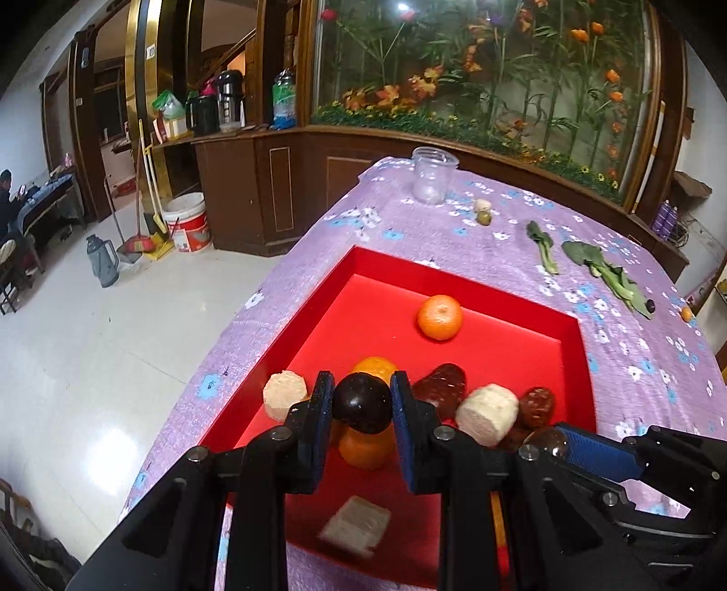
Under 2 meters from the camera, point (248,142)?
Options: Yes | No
Yes
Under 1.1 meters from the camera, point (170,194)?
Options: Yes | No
No
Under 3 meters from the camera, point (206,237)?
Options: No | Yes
Yes
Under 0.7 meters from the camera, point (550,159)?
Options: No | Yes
No
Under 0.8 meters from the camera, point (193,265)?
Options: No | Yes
No
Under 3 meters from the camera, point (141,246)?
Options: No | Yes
Yes
